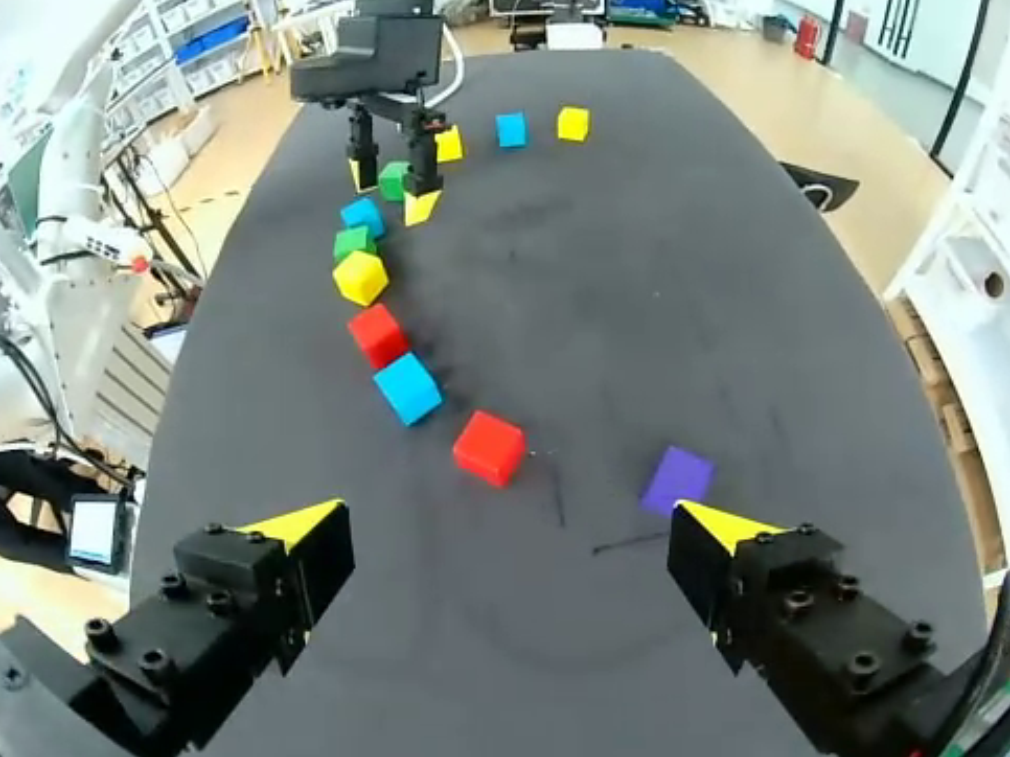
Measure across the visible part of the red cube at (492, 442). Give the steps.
True span: about 3.4 cm
Edge pixels: (476, 473), (504, 421)
Span in pixels = sqrt((504 - 476)^2 + (473 - 421)^2) = 59 px
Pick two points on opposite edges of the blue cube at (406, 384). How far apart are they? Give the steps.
True span: about 3.8 cm
Edge pixels: (393, 365), (426, 413)
Span in pixels = sqrt((426 - 393)^2 + (413 - 365)^2) = 58 px
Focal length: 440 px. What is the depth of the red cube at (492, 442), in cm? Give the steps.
Depth = focal length * true span / span in pixels = 440 * 3.4 / 59 = 25.4 cm
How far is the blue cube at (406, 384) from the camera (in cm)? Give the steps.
Depth = focal length * true span / span in pixels = 440 * 3.8 / 58 = 28.8 cm
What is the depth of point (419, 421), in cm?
28.9
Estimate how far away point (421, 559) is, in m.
0.24
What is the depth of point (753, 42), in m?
2.98
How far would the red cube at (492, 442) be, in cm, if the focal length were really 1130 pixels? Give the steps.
Depth = focal length * true span / span in pixels = 1130 * 3.4 / 59 = 65.1 cm
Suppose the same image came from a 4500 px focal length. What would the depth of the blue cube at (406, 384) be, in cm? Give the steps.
Depth = focal length * true span / span in pixels = 4500 * 3.8 / 58 = 294.8 cm
